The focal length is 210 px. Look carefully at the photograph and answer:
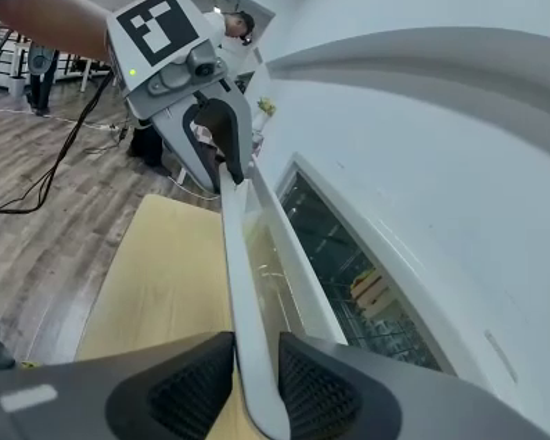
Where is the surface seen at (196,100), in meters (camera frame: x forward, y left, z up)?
(0.185, 0.076, 0.119)

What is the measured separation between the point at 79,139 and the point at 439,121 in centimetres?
285.3

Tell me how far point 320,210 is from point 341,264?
0.185 metres

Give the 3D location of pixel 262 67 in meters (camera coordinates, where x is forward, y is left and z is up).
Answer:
(2.543, 0.142, 2.092)

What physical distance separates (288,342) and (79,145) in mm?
2618

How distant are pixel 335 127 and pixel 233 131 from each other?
87.7 cm

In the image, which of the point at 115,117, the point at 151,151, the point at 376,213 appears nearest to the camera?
the point at 376,213

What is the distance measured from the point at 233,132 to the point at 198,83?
0.061 metres

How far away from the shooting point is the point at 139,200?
148.4 cm

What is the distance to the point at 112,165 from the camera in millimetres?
1622

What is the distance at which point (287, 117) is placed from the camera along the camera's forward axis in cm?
153.4

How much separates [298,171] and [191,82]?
0.641 ft

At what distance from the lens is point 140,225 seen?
1.286ft

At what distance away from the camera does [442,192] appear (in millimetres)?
454

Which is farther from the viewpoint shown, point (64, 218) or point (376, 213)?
point (64, 218)

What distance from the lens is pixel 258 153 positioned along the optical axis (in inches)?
74.62

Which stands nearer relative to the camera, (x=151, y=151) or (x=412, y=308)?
(x=412, y=308)

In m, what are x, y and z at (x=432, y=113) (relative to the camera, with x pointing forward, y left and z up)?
(0.519, -0.474, 0.322)

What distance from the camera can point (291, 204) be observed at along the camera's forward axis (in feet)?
1.187

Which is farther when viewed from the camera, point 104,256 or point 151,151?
point 151,151

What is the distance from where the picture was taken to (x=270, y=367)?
0.301 ft

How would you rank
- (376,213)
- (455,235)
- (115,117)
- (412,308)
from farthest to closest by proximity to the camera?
(115,117)
(376,213)
(455,235)
(412,308)

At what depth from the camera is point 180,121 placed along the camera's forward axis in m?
0.182
